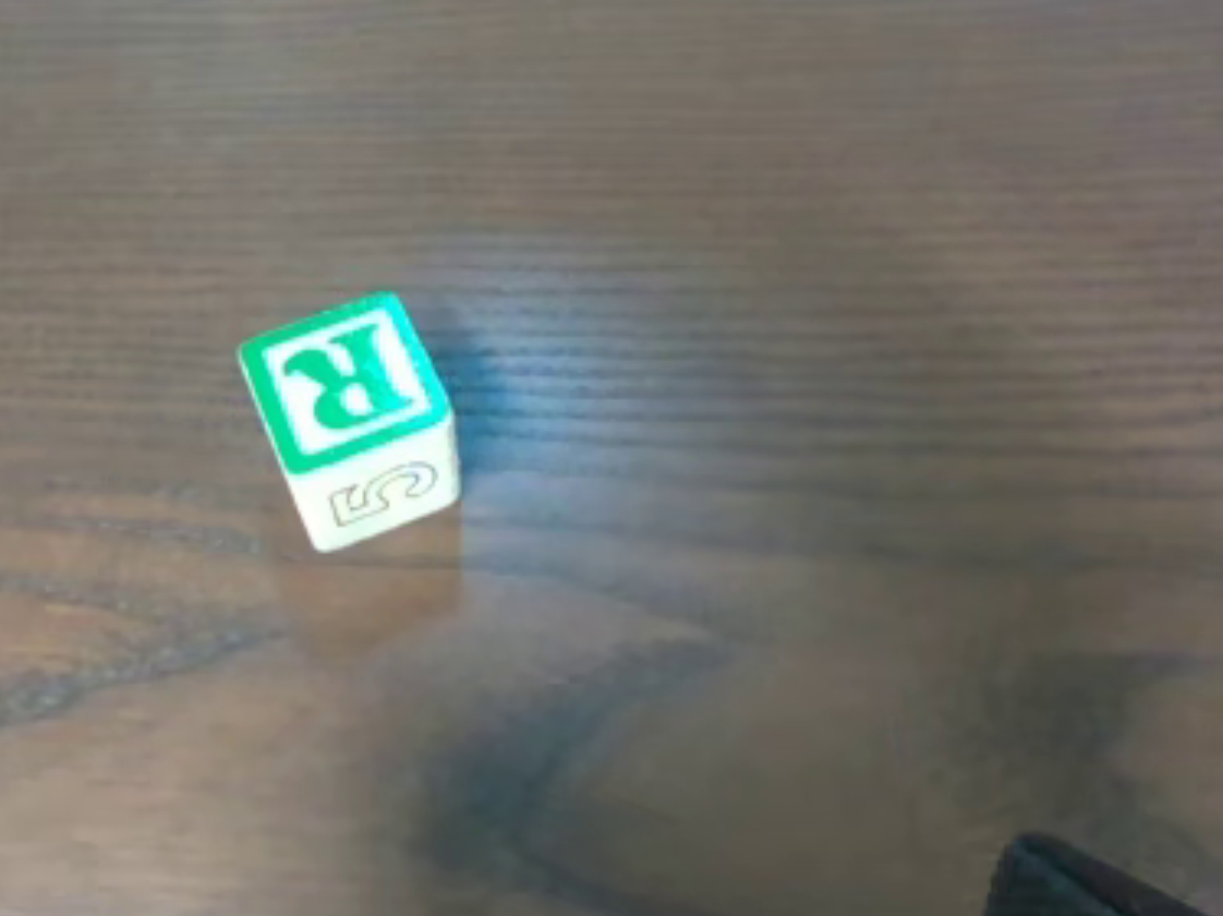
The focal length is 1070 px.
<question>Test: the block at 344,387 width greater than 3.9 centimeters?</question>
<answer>no</answer>
